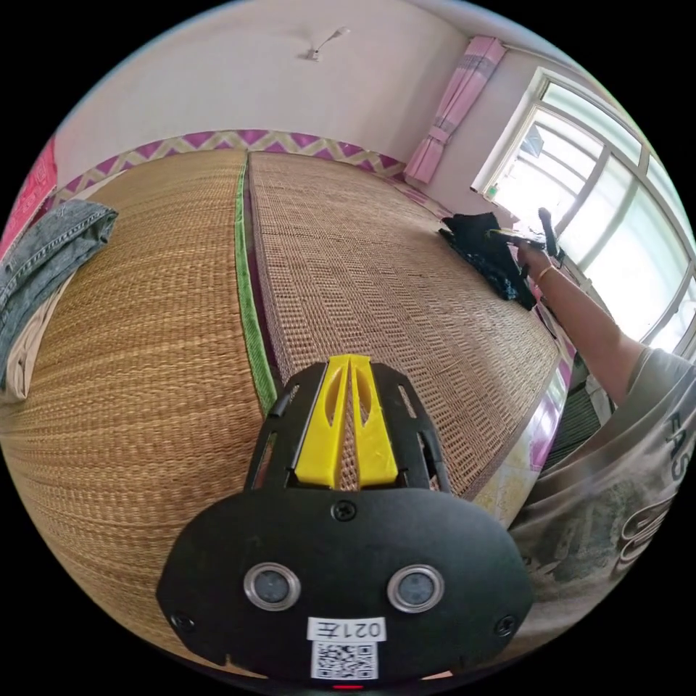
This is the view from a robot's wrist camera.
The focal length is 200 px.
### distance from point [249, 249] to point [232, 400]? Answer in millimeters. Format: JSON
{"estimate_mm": 309}

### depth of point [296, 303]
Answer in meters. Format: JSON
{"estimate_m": 0.316}

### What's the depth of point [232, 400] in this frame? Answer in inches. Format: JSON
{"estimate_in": 8.1}

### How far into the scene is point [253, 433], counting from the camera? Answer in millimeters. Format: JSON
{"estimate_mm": 195}

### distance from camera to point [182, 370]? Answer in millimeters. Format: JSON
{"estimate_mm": 196}

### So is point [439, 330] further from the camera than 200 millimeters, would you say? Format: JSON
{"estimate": true}

